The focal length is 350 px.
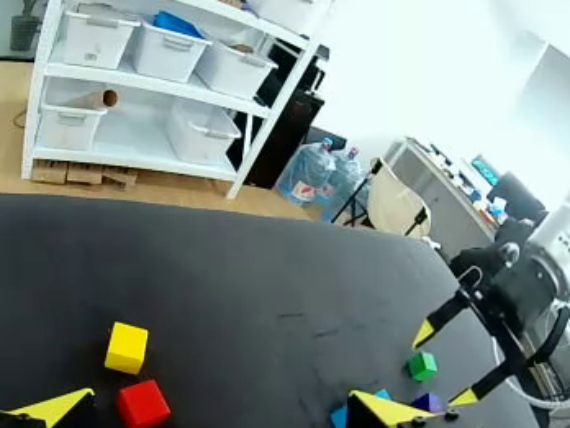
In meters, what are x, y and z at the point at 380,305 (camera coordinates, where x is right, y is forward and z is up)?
(0.162, 0.541, -0.144)

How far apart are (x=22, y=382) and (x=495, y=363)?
86.8 cm

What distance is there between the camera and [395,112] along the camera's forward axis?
2.971 meters

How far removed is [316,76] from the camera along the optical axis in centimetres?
202.8

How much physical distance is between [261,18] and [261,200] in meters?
1.121

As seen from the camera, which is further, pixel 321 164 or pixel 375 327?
pixel 321 164

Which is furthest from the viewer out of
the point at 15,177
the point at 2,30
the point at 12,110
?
the point at 2,30

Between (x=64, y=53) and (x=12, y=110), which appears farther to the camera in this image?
(x=12, y=110)

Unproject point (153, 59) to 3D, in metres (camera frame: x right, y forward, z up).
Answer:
(-0.508, 1.261, 0.661)

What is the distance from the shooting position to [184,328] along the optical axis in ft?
1.029

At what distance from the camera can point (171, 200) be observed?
1682mm

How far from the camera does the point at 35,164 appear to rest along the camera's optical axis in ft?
4.249

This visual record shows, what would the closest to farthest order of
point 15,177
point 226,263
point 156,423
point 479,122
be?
point 156,423
point 226,263
point 15,177
point 479,122

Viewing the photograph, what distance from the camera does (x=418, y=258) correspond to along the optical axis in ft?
2.619

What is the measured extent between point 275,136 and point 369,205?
673 mm

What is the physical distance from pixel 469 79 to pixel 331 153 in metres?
1.931

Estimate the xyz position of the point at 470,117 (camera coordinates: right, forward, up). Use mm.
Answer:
(2079, 3329, 1122)

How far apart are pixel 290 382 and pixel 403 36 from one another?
290.7 centimetres

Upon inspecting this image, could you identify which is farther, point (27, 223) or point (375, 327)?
point (375, 327)

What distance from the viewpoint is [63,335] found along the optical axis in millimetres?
236

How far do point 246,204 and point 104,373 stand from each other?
1806mm

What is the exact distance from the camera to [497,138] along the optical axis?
338.0cm

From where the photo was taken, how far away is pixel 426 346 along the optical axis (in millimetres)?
527
